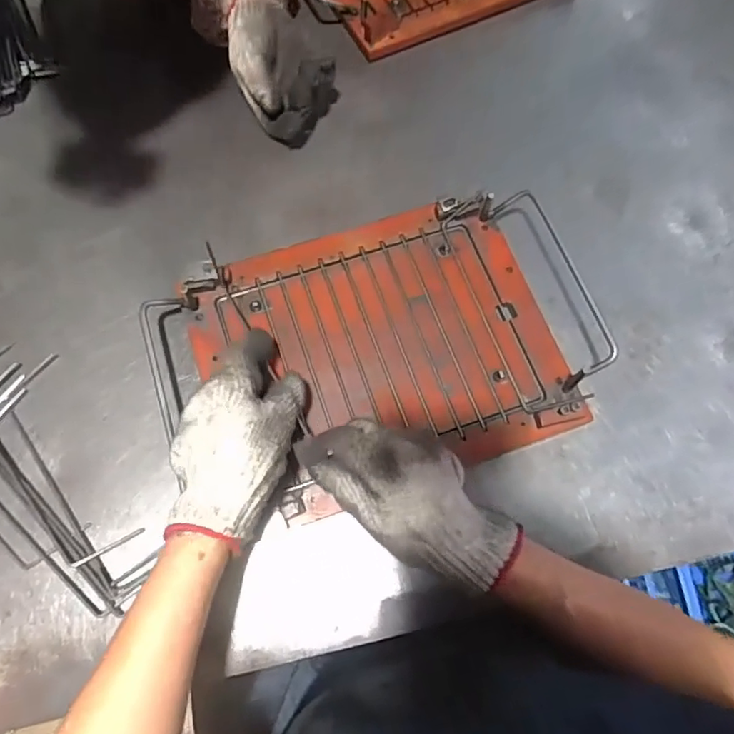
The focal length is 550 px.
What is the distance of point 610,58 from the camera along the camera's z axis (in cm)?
65.3

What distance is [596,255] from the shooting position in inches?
20.78

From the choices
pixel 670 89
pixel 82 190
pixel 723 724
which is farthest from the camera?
pixel 670 89

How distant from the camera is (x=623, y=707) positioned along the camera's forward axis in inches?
10.63

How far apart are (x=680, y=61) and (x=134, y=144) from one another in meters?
0.613

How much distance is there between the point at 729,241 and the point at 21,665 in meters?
0.713

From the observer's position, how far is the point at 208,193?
1.824 feet

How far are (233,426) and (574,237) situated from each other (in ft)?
1.282

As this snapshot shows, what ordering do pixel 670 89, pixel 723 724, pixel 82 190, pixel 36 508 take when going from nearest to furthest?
pixel 723 724, pixel 36 508, pixel 82 190, pixel 670 89

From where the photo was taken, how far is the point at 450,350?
0.483m

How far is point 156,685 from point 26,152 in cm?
52.5

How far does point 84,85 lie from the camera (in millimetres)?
597

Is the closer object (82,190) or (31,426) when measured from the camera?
(31,426)

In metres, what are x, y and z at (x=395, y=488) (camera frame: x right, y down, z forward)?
(0.017, 0.075, 0.339)

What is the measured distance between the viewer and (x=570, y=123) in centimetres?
62.5

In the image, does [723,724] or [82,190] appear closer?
[723,724]

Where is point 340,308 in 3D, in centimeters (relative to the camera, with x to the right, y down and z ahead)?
(-2.4, -5.3, 49.5)

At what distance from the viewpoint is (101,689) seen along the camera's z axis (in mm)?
289

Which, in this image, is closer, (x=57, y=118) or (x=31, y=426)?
(x=31, y=426)

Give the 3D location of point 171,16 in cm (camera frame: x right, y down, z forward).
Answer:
(-22.2, -39.8, 62.3)

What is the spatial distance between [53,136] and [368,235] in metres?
0.350

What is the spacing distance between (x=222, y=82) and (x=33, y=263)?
278 millimetres

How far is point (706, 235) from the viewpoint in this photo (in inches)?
21.09
